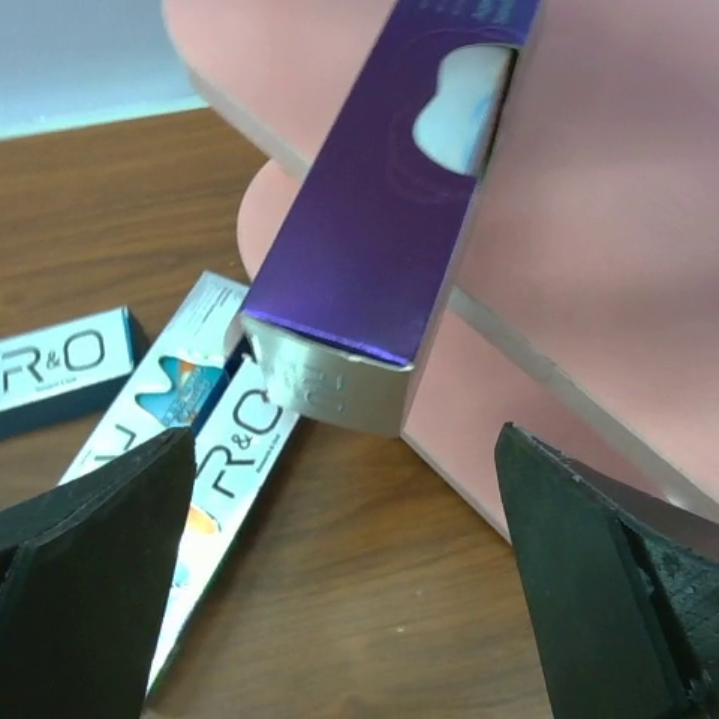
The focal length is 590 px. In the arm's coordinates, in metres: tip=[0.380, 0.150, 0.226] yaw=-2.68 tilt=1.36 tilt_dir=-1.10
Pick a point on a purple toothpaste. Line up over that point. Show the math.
Purple toothpaste: pixel (397, 195)
Where the gripper would land: (363, 570)
Error right in the image: about 0.015 m
Error up in the image: about 0.048 m
Image right, in the arm's axes = (cos(yaw), sin(yaw)) = (cos(-2.68), sin(-2.68)) = (-0.895, -0.445)
Image up, in the arm's axes = (-sin(yaw), cos(yaw)) = (0.445, -0.895)
Move = error right * image right + error up * image up = 0.015 * (-0.895, -0.445) + 0.048 * (0.445, -0.895) = (0.008, -0.050) m
Goal = tip + move = (0.380, 0.150) + (0.008, -0.050) = (0.388, 0.100) m
Length of the move = sqrt(0.008^2 + (-0.050)^2) = 0.051 m
Lined up before moving (within 0.02 m)? 0.051 >= 0.02, so no
